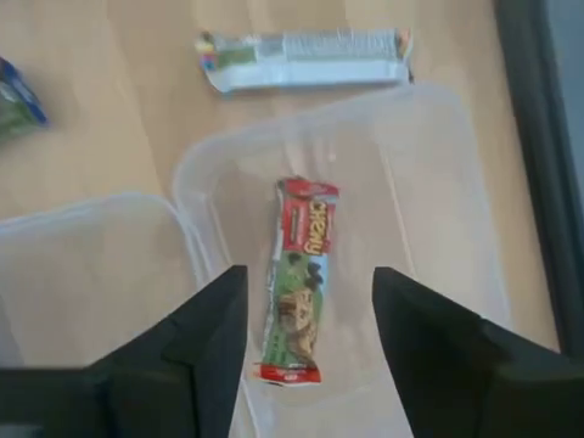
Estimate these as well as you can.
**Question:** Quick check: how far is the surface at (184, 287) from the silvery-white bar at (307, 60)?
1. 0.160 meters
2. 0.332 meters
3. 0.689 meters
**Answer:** 1

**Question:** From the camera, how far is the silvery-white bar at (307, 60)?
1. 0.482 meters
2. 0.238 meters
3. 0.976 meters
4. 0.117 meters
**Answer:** 2

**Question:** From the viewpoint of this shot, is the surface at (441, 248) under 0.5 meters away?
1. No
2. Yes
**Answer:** 2

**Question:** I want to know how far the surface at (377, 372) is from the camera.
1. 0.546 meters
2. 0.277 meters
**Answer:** 2

